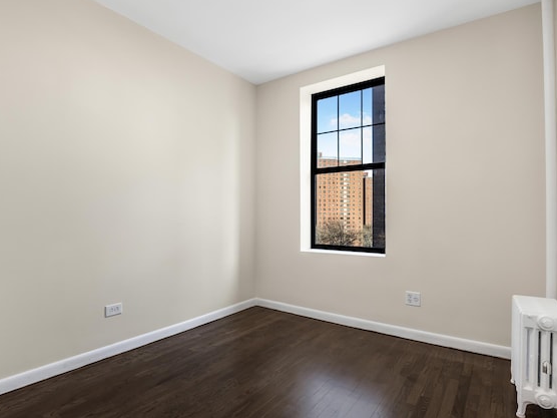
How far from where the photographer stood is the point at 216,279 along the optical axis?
368 cm

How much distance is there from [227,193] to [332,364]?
2.10 meters

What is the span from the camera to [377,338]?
124 inches

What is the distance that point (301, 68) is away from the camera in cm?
382

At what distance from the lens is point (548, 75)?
95.0 inches

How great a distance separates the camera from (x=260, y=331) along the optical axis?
10.8 feet

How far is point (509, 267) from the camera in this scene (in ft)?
8.95

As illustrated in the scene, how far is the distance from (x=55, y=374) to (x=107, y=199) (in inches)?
50.8

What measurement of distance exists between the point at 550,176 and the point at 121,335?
3.45 meters

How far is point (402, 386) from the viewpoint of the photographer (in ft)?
7.41

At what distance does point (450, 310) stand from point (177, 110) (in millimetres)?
3075

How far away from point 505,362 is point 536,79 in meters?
2.16

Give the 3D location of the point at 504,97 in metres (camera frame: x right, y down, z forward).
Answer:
(1.79, -0.88, 2.76)

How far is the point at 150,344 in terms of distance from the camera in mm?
2926

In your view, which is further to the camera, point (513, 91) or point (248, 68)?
point (248, 68)

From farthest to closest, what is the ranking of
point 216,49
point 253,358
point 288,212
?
point 288,212 → point 216,49 → point 253,358

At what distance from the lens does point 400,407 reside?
2013 mm

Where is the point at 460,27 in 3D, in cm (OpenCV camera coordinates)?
(155, -155, 294)

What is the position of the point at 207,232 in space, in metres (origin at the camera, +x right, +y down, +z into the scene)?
(-0.76, 0.25, 3.58)

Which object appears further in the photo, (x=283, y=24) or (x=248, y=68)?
(x=248, y=68)

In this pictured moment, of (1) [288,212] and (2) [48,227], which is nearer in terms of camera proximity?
(2) [48,227]

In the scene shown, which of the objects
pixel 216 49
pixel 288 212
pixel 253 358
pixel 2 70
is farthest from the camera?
pixel 288 212

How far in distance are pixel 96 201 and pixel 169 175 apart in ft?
2.45
